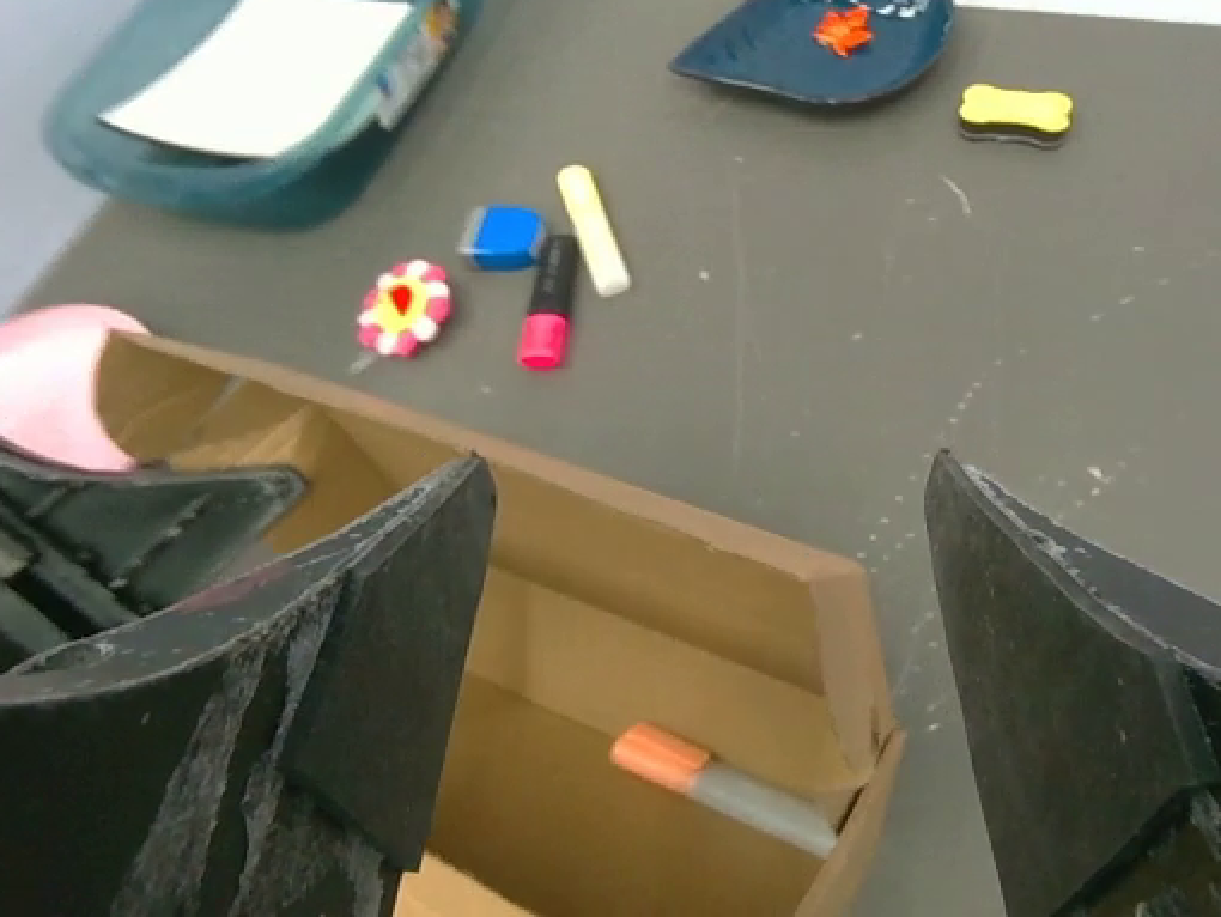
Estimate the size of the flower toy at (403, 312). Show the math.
Actual span ≈ 6.8 cm
Endpoints: (378, 353), (433, 266)
Apparent span = √((433 − 378)² + (353 − 266)²) = 103 px
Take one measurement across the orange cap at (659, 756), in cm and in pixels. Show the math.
Actual span ≈ 4.1 cm
Endpoints: (618, 738), (697, 774)
Apparent span = √((697 − 618)² + (774 − 738)²) = 87 px
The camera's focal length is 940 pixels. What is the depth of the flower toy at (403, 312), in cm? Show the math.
Depth = focal length × actual span ÷ apparent span = 940 × 6.8 ÷ 103 = 62.1 cm
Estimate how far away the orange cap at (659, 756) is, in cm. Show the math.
Depth = focal length × actual span ÷ apparent span = 940 × 4.1 ÷ 87 = 44.3 cm
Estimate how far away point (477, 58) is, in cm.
79.2
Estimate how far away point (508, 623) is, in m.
0.488
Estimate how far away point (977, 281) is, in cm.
59.2
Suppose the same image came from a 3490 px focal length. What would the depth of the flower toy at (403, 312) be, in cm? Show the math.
Depth = focal length × actual span ÷ apparent span = 3490 × 6.8 ÷ 103 = 230.4 cm
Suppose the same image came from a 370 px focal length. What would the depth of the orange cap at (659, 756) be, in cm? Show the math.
Depth = focal length × actual span ÷ apparent span = 370 × 4.1 ÷ 87 = 17.4 cm
